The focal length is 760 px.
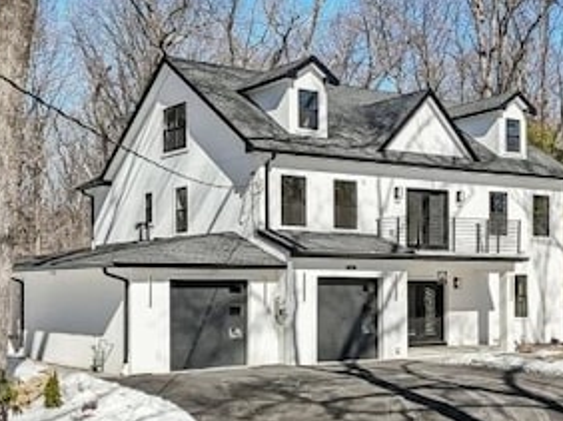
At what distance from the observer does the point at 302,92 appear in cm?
2072

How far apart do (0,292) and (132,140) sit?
627 inches

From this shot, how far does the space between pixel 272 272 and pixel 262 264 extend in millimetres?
532

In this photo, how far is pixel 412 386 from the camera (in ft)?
46.0

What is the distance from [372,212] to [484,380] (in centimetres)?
687

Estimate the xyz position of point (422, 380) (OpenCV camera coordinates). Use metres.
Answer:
(2.81, 3.38, 14.76)

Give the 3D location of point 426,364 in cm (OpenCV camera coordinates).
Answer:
(342, 362, 1749)

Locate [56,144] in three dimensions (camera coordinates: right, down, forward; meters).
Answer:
(-10.88, -3.11, 39.33)

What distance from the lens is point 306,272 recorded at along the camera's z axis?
18162 mm

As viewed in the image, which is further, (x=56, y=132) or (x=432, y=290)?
(x=56, y=132)

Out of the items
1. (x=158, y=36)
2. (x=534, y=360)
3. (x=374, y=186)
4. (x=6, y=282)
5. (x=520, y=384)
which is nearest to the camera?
(x=6, y=282)

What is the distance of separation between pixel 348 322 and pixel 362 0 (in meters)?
22.9

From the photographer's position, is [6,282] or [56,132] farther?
[56,132]

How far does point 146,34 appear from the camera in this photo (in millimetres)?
34973

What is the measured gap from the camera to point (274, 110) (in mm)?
20812

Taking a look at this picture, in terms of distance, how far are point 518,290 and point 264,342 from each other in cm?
885

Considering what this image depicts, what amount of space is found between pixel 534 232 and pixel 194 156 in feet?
34.4

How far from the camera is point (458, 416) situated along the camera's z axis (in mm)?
11230

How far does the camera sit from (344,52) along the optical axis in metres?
37.6

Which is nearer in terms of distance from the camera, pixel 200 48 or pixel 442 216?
pixel 442 216

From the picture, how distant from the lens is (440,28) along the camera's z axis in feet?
123

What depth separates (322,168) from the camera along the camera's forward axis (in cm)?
1993

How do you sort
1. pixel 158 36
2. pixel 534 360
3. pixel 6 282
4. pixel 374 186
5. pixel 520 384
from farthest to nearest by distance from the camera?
pixel 158 36 → pixel 374 186 → pixel 534 360 → pixel 520 384 → pixel 6 282
